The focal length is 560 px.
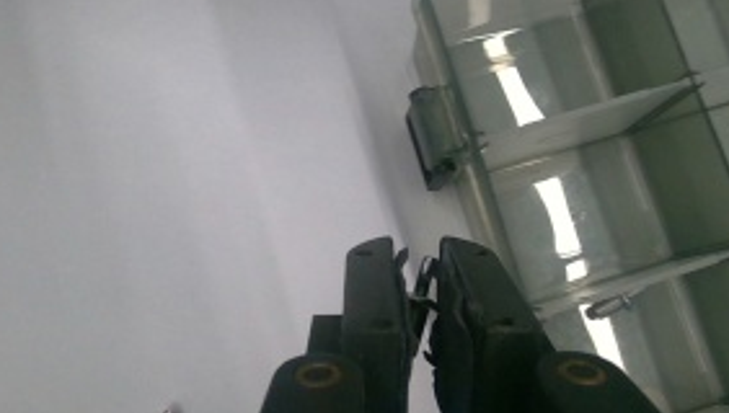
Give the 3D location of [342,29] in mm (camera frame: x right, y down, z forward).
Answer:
(-8, -62, 201)

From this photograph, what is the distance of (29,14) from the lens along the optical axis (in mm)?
199

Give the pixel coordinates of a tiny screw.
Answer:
(422,280)

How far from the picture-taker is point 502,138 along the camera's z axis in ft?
0.50

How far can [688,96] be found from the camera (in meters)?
0.16

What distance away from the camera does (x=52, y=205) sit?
7.34 inches

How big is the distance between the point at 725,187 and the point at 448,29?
0.312ft

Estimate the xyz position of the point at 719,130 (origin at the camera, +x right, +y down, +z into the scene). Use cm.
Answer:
(12.4, -2.7, 19.7)

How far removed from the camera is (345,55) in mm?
199

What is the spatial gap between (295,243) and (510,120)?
3.34 inches

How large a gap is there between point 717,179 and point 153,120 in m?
0.17

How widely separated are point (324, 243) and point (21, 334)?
10.2 centimetres

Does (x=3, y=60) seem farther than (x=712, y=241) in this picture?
Yes

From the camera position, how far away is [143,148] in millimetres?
191

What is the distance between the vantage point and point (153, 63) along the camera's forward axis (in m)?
0.20

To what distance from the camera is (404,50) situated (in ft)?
0.66

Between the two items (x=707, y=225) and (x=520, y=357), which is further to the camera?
(x=707, y=225)

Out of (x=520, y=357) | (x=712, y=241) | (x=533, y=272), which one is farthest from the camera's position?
(x=533, y=272)
